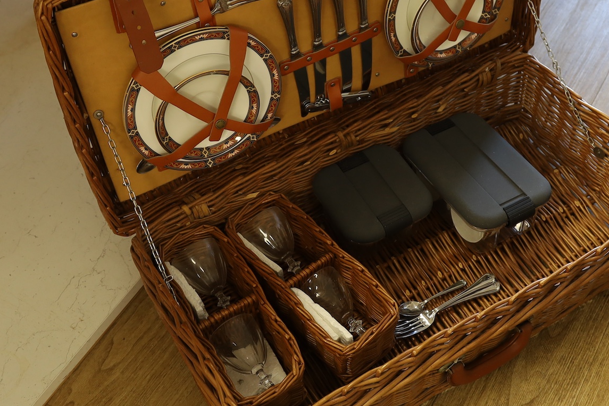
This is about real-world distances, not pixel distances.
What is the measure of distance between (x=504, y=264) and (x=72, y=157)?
0.89m

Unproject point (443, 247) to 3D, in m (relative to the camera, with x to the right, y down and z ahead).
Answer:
(0.24, 0.08, 1.22)

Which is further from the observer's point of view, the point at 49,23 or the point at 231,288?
the point at 231,288

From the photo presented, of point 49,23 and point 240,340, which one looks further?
point 240,340

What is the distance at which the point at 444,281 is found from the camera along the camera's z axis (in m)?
1.18

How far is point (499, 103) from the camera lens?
4.43ft

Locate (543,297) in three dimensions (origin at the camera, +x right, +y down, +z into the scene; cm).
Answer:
(35, 14, 104)

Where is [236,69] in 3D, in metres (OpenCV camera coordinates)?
(-0.09, -0.18, 0.99)

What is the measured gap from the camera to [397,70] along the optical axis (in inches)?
47.9

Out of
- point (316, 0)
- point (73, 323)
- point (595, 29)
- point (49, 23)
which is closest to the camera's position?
point (49, 23)

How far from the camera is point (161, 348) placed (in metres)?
1.24

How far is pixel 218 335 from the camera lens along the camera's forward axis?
106 centimetres

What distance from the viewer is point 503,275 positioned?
3.88ft

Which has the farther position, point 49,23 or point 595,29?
point 595,29

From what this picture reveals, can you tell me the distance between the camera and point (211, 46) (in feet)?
3.22

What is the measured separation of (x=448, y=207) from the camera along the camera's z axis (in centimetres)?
123

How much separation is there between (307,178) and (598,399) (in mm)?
594

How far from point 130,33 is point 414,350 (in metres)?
0.55

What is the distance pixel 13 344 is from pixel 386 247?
0.65m

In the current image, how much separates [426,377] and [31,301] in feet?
2.34

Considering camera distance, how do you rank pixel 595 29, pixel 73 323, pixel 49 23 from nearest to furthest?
pixel 49 23
pixel 73 323
pixel 595 29

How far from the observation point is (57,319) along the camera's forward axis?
50.4 inches

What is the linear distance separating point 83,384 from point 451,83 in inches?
31.5
